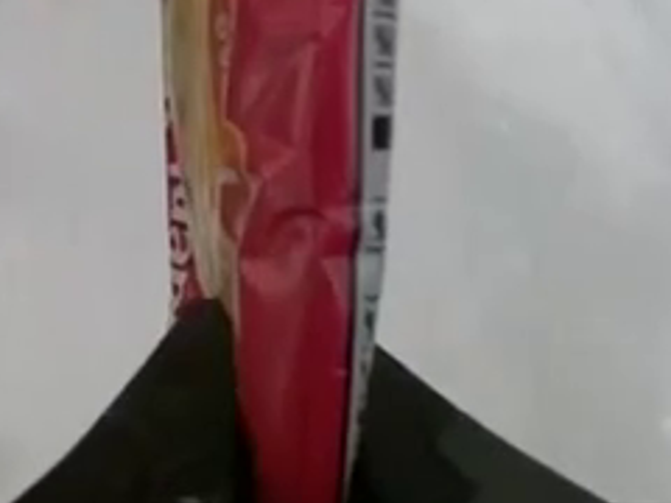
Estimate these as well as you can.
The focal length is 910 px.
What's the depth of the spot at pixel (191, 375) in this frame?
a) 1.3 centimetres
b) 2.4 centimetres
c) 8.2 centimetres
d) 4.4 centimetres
c

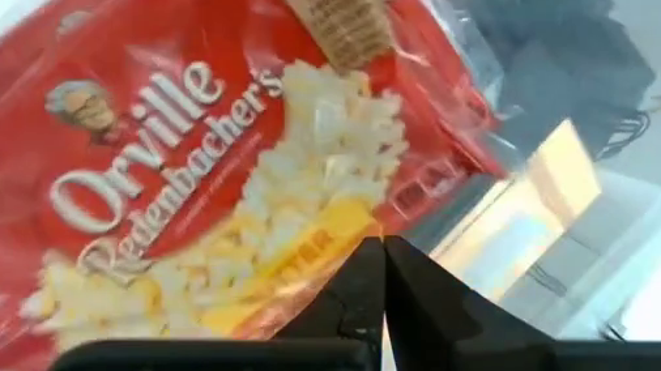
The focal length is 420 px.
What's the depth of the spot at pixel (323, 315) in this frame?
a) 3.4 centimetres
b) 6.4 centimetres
b

